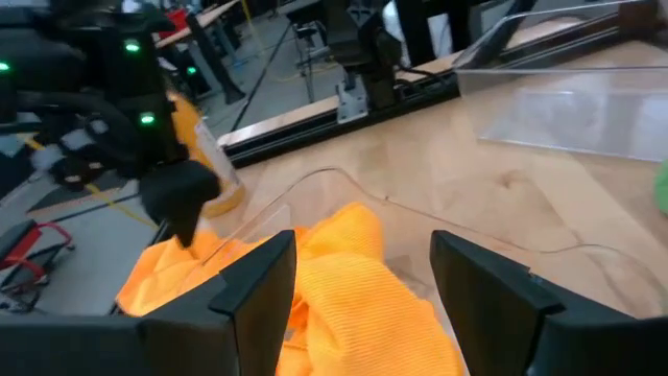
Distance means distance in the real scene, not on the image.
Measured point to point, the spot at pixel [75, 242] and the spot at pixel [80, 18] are 331.3 centimetres apart.
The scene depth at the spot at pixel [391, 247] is 35.3 centimetres.
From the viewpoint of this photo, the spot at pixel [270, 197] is 51.0 centimetres away.
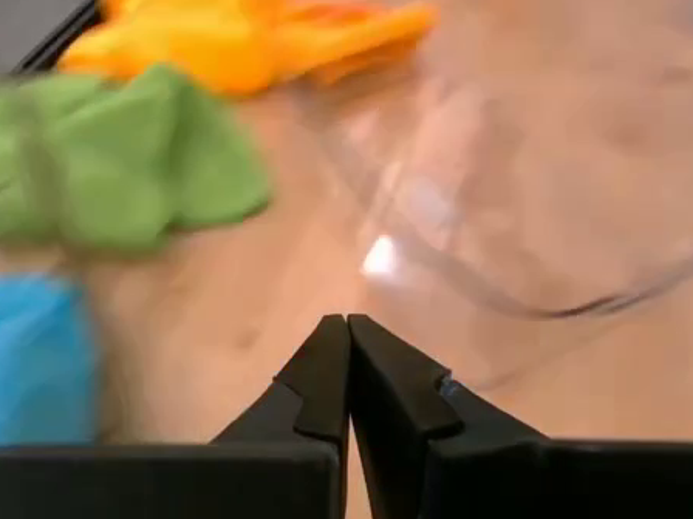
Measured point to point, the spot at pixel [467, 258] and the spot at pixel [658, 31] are 30.1 centimetres apart.
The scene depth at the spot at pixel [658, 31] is 44.7 centimetres.
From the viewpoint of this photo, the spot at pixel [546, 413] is 26.2 centimetres away.
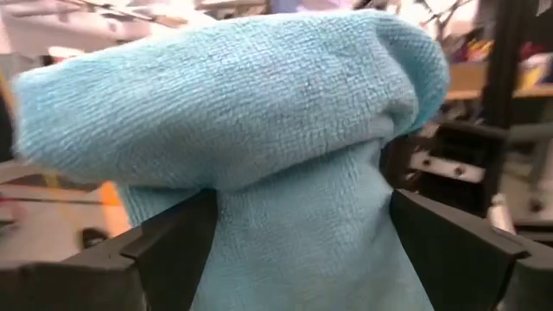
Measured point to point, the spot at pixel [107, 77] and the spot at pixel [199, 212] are 4.7 centimetres apart.
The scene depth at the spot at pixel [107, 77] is 7.8 centimetres.
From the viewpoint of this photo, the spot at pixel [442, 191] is 18.9 centimetres away.
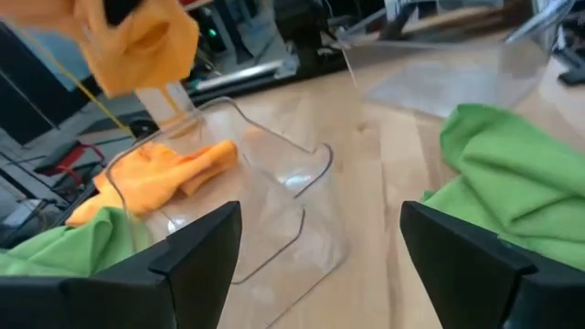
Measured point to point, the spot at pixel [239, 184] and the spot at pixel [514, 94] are 37.7 centimetres apart.
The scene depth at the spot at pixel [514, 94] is 36.9 centimetres.
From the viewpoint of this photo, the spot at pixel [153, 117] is 60.8 centimetres away.
